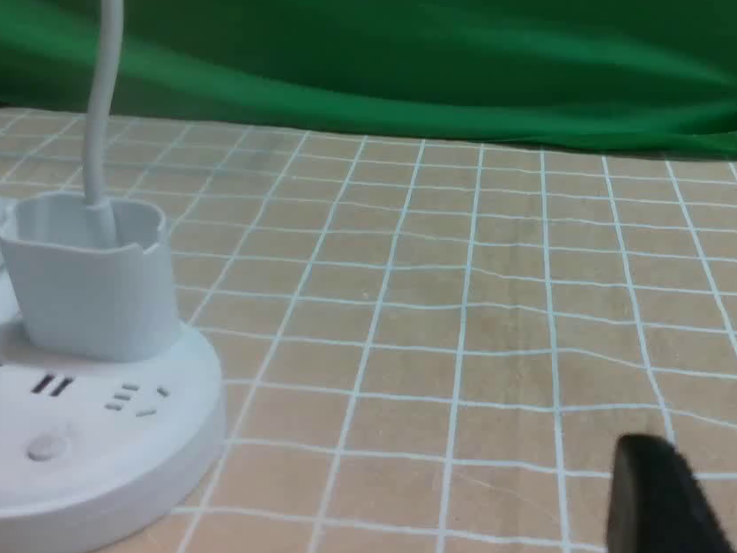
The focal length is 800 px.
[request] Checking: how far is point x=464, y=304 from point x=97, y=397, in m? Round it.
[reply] Approximately 0.19 metres.
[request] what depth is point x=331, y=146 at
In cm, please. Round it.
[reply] Somewhere near 58 centimetres.
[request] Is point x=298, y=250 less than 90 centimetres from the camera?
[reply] yes
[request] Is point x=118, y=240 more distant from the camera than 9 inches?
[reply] yes
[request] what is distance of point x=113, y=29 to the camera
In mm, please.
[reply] Around 296 millimetres.
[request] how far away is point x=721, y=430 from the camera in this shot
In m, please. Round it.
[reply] It's about 0.34 metres away.
